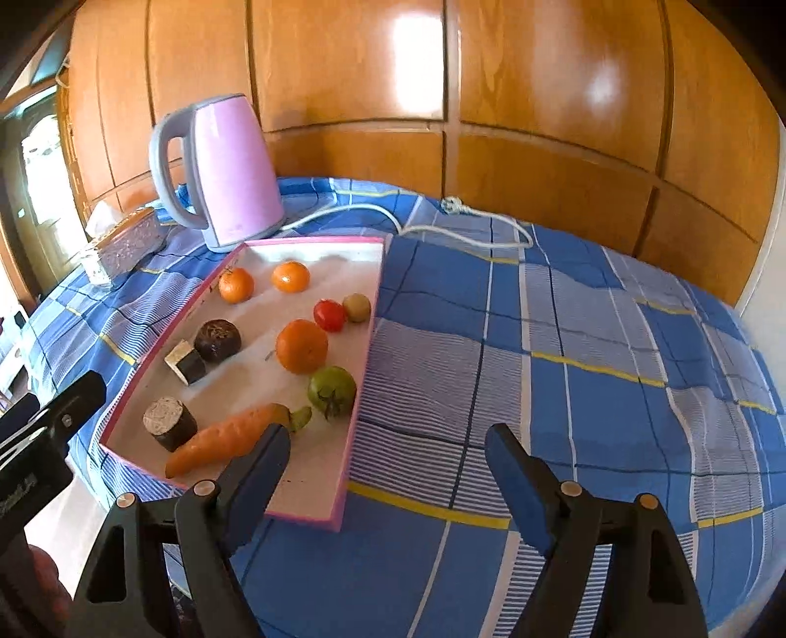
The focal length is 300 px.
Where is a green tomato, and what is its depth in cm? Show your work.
Position in the image: (332, 390)
Edges: (326, 418), (336, 366)
Size in pixels = sqrt((336 - 326)^2 + (418 - 366)^2) = 53 px
Actual size: about 3.4 cm
Distance from the camera = focal length * actual size / size in pixels = 300 * 3.4 / 53 = 19.2 cm
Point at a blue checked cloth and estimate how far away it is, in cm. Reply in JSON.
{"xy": [590, 344], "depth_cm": 25.4}
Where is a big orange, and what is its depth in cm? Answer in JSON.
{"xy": [301, 345], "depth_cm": 21.1}
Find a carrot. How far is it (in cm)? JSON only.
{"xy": [221, 439], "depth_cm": 15.8}
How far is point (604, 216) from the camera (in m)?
0.398
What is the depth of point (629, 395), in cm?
20.6
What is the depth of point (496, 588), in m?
0.115
